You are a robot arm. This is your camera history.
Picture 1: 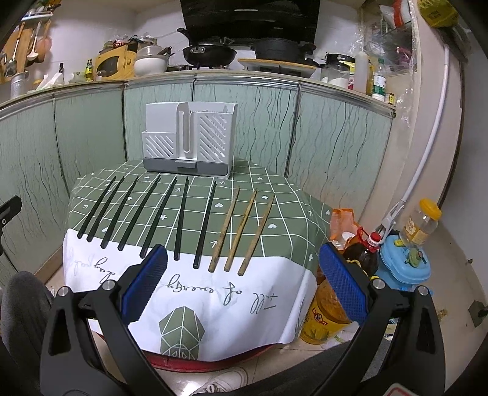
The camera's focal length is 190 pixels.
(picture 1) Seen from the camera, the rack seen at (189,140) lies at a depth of 426 millimetres.
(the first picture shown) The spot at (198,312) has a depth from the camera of 171 millimetres.
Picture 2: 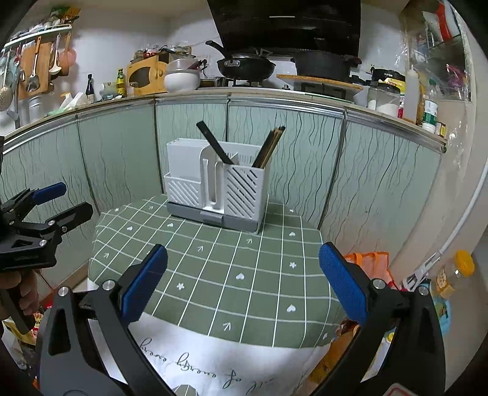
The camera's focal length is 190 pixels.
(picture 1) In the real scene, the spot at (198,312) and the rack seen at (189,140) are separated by 372 millimetres, point to point.
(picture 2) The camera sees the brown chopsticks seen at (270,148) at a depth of 302 millimetres.
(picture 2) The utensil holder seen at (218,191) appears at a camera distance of 405 millimetres.
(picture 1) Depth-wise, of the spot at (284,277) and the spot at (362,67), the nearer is the spot at (284,277).
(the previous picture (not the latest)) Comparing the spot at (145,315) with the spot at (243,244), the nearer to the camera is the spot at (145,315).
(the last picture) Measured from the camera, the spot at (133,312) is 61 millimetres away.
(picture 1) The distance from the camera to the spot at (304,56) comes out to 778 millimetres.
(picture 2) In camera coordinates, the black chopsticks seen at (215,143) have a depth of 341 millimetres.
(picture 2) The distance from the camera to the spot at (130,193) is 871 millimetres.
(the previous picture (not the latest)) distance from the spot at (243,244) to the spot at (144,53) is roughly 1029 millimetres
